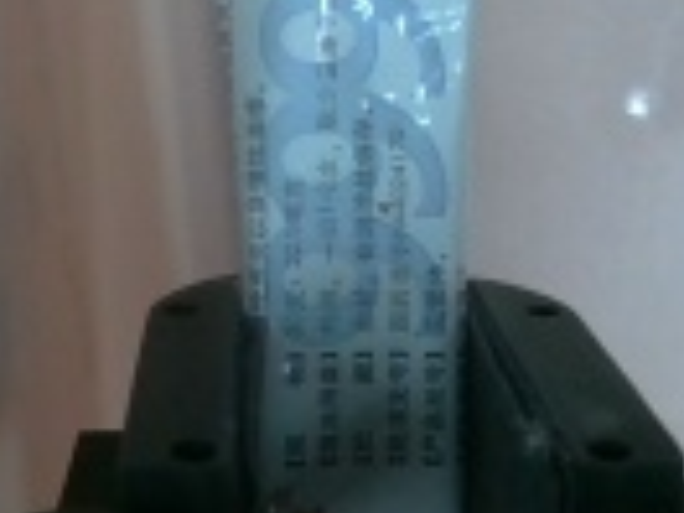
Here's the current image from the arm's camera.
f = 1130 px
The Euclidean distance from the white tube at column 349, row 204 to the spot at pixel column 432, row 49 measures 0.014 meters.
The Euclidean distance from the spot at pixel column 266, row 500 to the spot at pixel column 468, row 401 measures 0.019 meters.
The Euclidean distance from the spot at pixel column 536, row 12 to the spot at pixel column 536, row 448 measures 0.100 meters.
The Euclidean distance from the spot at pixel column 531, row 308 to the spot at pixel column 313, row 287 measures 0.024 meters.
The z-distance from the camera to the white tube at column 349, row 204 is 0.092 meters.
